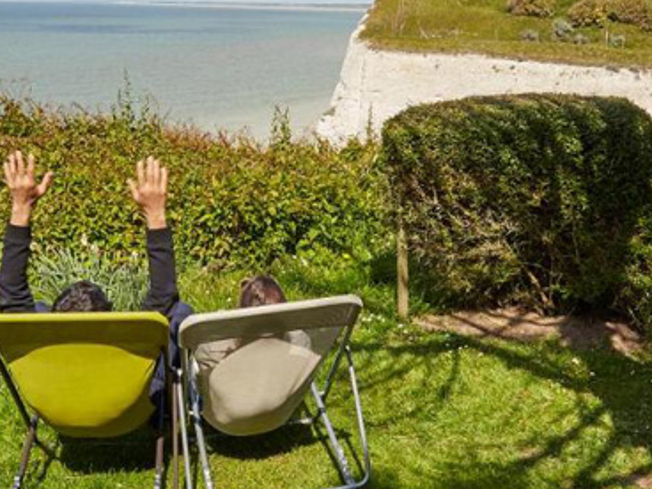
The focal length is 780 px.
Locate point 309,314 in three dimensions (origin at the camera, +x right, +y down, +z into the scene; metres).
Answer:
(-0.09, 0.29, 3.55)

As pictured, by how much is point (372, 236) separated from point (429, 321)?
1562 mm

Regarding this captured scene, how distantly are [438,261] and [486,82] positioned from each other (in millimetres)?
26080

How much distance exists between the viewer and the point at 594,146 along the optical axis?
19.1ft

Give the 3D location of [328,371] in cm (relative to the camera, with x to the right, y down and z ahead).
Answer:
(-1, 88, 584)

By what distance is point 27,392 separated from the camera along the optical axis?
3.56 meters

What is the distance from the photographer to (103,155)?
7962 millimetres

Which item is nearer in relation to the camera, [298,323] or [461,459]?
[298,323]

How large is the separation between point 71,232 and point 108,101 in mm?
27361

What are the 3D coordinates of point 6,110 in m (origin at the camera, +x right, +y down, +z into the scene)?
(-4.34, -1.81, 10.06)

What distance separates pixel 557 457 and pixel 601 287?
2025 mm

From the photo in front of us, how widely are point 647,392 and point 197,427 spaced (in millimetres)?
3017

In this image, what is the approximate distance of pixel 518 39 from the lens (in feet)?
127

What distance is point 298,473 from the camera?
435 cm

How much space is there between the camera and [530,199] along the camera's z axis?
6008 mm

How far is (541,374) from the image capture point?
5.54 meters

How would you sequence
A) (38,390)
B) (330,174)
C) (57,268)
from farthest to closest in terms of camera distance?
(330,174) → (57,268) → (38,390)

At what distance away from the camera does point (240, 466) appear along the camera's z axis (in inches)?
174

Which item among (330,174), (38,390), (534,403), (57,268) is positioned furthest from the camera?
(330,174)

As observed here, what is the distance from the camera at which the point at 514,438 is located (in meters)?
4.74

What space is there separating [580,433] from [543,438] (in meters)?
0.23

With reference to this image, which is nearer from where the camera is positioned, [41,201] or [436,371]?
[436,371]
